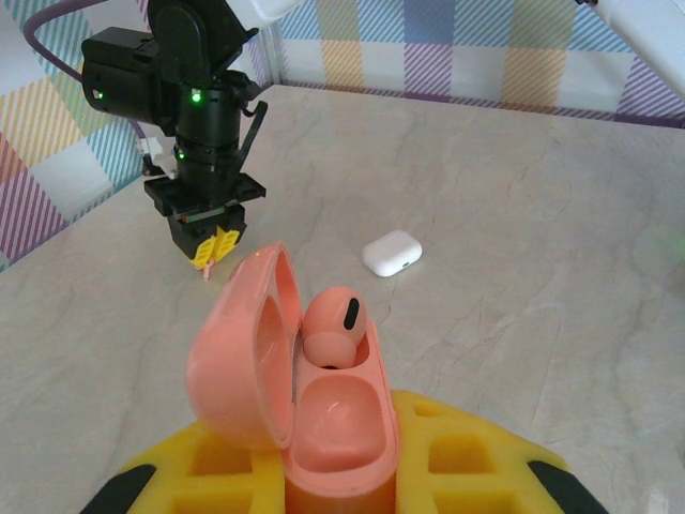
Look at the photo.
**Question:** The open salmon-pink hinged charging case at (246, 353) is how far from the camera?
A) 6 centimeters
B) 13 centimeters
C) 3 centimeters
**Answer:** A)

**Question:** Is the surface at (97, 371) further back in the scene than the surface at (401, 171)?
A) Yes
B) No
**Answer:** B)

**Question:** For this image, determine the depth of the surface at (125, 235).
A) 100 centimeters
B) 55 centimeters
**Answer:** B)

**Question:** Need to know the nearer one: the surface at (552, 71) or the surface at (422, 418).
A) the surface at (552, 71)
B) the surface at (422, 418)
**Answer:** B)

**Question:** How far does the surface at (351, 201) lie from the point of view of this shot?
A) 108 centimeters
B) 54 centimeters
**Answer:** B)

